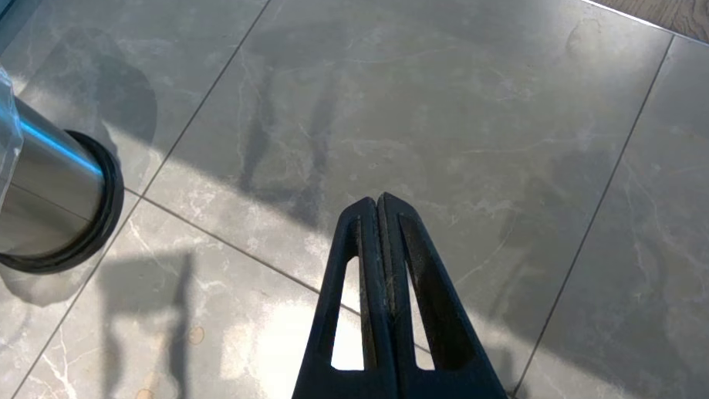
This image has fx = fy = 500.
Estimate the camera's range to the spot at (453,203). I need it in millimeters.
The camera is 693 mm from the spot at (453,203).
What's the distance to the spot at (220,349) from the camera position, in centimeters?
Estimated at 64.9 cm.
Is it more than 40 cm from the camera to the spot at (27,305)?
yes
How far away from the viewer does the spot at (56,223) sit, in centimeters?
Around 63.6 cm.
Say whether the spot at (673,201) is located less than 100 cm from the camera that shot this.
yes
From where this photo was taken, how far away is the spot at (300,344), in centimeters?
64.4 cm.
